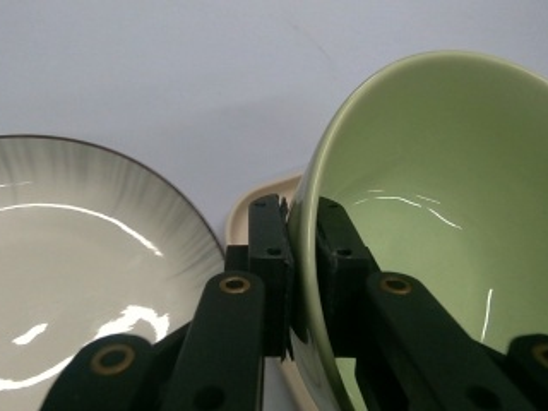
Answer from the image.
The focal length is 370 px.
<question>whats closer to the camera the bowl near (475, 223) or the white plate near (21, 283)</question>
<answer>the bowl</answer>
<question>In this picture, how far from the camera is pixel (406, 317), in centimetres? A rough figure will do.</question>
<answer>Around 6 centimetres.</answer>
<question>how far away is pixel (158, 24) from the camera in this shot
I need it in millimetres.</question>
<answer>It's roughly 262 millimetres from the lens.</answer>
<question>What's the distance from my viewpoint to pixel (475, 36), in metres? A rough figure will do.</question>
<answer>Maybe 0.38 metres.</answer>
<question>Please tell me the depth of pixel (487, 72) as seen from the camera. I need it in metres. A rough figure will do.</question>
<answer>About 0.09 metres.</answer>
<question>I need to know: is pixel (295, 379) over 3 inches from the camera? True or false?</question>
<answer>True</answer>
